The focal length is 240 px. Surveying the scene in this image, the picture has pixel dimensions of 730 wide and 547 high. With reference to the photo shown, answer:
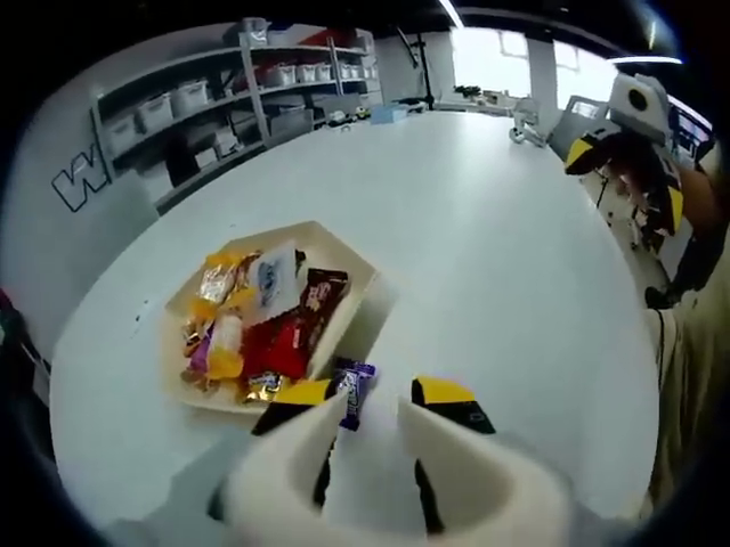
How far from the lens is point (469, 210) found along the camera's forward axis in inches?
11.23

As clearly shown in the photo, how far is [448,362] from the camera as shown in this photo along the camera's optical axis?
147 mm

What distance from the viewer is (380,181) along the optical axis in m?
0.391

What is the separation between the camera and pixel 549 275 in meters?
0.185

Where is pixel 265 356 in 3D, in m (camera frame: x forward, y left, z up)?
(0.149, 0.072, -0.056)

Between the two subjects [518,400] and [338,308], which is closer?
[518,400]

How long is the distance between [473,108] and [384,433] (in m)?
3.293

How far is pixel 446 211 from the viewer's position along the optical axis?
289mm

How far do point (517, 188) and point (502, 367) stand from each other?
0.317 meters

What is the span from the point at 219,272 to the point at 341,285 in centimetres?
13.2

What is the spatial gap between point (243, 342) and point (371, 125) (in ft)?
3.768

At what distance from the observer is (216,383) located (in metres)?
0.142

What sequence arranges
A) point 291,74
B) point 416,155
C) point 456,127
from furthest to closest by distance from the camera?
point 291,74 > point 456,127 > point 416,155

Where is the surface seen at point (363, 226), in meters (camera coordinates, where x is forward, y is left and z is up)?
(0.289, 0.008, 0.059)

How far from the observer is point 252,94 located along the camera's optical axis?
1.545 meters

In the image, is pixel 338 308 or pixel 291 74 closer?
pixel 338 308

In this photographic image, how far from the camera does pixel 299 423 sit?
0.068 meters
